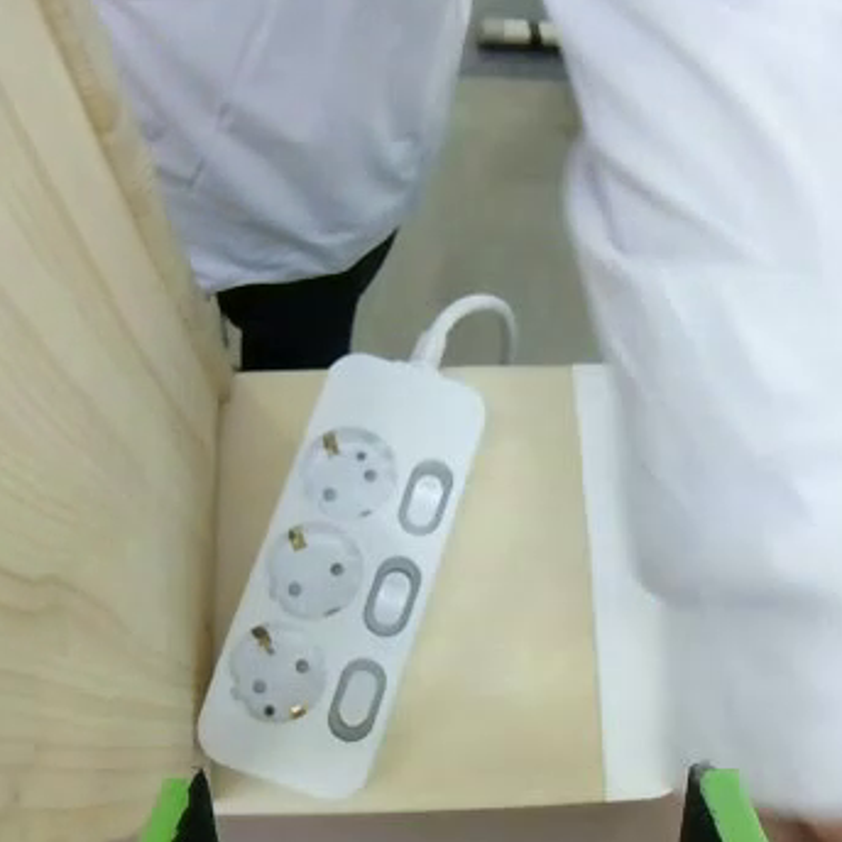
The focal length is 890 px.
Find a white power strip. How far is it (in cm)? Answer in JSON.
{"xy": [304, 691], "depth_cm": 33.6}
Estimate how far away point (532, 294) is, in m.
1.491
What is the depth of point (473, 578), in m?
0.386
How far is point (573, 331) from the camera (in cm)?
147.8
